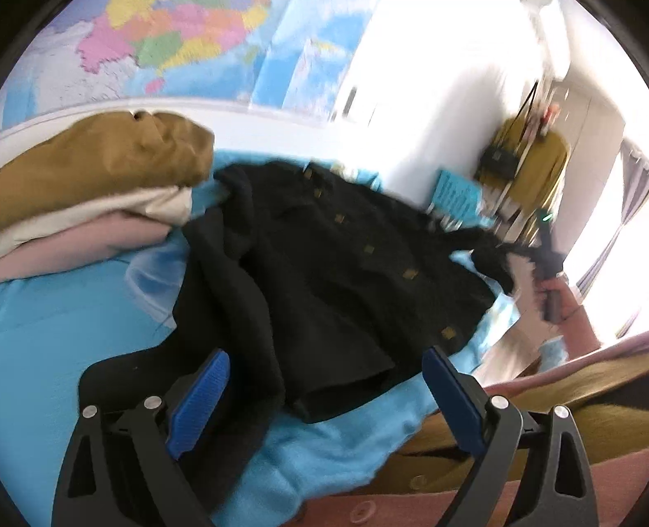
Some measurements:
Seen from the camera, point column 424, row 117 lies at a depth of 70.7 centimeters.
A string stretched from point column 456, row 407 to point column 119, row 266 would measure 30.0 centimeters.
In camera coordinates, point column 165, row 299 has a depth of 20.0 centimeters.
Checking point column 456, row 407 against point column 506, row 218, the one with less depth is point column 456, row 407.
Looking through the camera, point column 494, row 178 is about 104.6 centimeters away.
